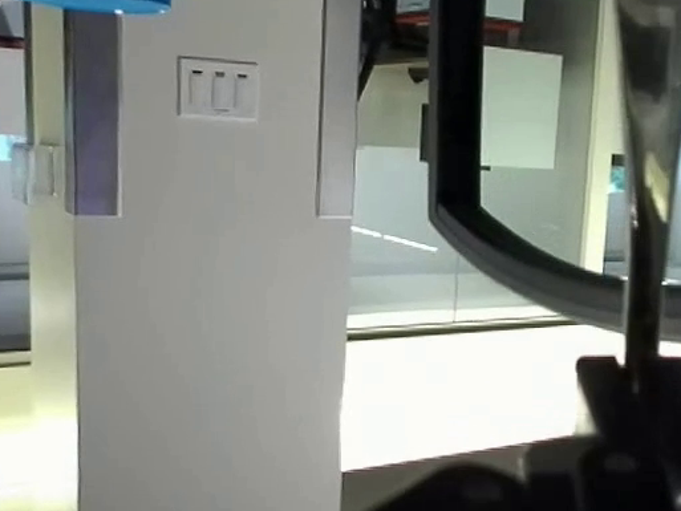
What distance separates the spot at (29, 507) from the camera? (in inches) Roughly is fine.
Close to 92 in.
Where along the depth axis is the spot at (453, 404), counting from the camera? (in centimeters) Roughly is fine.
It's 332 cm away.
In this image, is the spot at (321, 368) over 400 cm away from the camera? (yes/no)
no
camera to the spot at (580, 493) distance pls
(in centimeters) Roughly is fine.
Looks like 12 cm.
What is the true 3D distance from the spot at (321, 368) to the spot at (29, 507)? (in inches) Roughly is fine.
approx 32 in
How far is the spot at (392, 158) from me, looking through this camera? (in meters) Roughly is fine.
It's about 4.34 m away.
